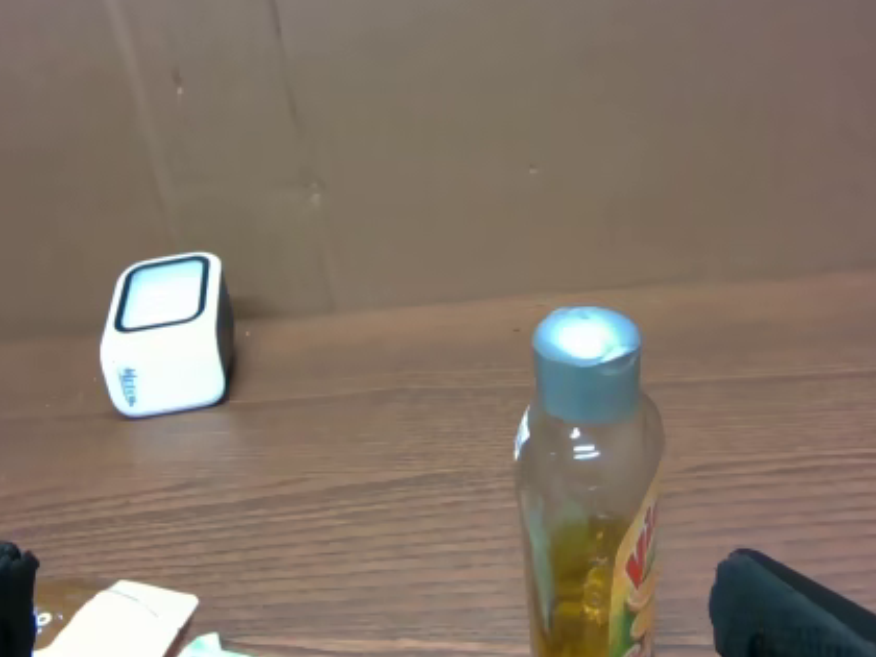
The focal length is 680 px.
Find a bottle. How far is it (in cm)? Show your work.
Position in the image: (589, 432)
Edges: (520, 508), (655, 508)
Size in the image = 655 - 520 = 135 px
Actual size ~ 4.2 cm
Distance = focal length * actual size / size in the image = 680 * 4.2 / 135 = 21.2 cm
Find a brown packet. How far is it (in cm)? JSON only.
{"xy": [111, 624], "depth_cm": 31.1}
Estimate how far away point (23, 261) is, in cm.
69.1
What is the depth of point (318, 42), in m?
0.552
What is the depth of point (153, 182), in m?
0.629
